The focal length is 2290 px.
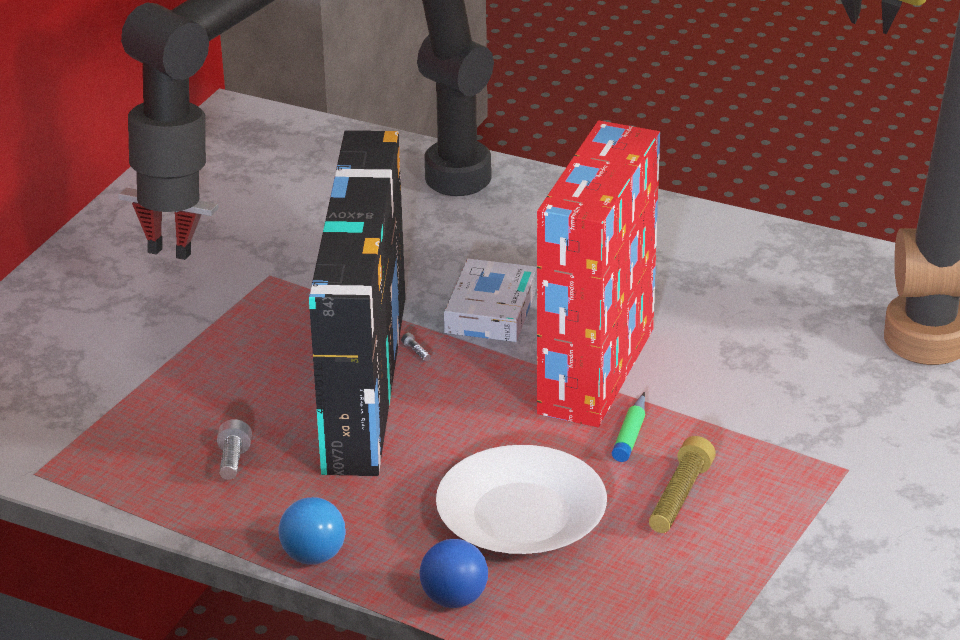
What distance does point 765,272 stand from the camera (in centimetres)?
230.6

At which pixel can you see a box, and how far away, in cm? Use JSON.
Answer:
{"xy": [596, 272], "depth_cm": 200.4}

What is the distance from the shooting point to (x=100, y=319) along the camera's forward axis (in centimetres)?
225.6

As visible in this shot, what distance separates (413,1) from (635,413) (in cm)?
152.8

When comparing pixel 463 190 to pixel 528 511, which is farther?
pixel 463 190

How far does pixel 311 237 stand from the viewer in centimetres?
237.2

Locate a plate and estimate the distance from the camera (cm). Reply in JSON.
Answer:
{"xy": [521, 499], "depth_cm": 201.2}

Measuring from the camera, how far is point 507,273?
2.265m

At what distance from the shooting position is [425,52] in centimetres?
236.7

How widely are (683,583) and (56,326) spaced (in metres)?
0.703

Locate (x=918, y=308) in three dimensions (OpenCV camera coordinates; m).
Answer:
(0.413, -0.011, 2.161)

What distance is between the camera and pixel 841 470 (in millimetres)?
2045

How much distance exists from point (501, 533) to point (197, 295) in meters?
0.482

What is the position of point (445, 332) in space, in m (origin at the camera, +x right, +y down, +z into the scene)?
(-0.034, 0.012, 2.227)

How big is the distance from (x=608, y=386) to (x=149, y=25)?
529 millimetres

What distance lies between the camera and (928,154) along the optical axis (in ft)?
12.315

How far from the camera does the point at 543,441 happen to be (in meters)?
2.085

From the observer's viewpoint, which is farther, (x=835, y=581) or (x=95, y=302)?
(x=95, y=302)
